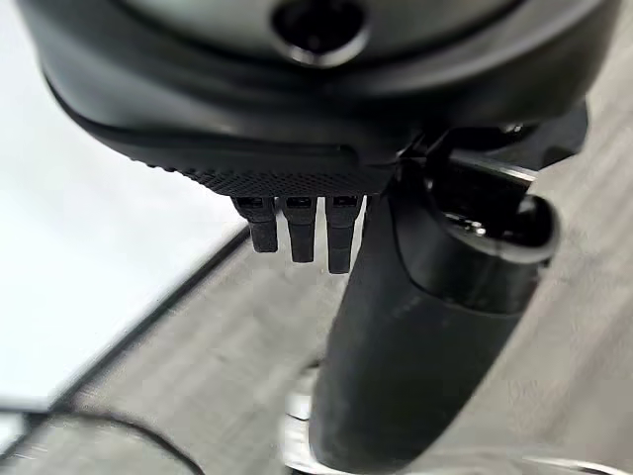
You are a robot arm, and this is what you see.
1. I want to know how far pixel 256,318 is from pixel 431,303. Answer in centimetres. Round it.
57
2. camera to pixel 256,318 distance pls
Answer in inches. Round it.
23
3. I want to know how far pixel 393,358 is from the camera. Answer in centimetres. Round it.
7
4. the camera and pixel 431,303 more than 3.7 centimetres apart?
Yes.
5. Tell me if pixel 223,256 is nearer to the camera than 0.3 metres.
No.
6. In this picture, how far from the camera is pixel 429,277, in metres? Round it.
0.06
